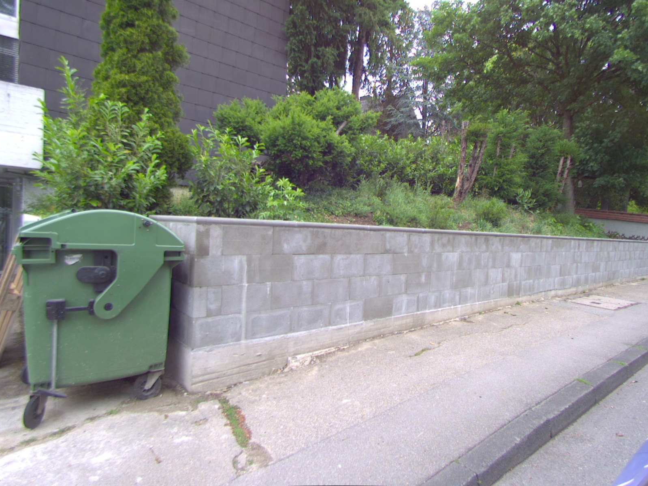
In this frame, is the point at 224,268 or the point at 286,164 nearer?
the point at 224,268

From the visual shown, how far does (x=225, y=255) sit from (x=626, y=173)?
19.2 m

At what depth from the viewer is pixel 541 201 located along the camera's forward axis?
42.8 feet

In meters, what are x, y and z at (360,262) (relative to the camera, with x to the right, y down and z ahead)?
(0.42, 0.21, 4.53)

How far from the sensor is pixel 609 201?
21.4 meters

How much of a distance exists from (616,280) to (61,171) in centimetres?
1229

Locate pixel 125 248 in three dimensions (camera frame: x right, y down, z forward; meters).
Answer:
(-1.41, 0.04, 2.91)

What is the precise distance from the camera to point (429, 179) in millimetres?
11389

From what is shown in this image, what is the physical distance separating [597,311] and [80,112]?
7962 millimetres

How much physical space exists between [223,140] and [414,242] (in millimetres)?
2837

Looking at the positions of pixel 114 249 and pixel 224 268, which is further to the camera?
pixel 224 268

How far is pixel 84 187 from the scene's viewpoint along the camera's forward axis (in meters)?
4.07

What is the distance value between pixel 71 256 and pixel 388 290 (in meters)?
3.24

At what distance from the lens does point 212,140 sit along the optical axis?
505 cm

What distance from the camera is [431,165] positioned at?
1058 centimetres

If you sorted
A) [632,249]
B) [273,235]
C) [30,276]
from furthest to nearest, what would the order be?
1. [632,249]
2. [273,235]
3. [30,276]

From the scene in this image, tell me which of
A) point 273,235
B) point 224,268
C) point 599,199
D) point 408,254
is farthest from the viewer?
point 599,199

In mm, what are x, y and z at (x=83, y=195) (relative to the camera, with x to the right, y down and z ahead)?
(-2493, -480, 4272)

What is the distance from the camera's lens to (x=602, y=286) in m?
9.56

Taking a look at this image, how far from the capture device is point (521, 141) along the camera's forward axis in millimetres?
12108

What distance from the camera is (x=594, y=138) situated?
53.2 feet

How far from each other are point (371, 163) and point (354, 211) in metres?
2.87

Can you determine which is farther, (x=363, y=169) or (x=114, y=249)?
(x=363, y=169)
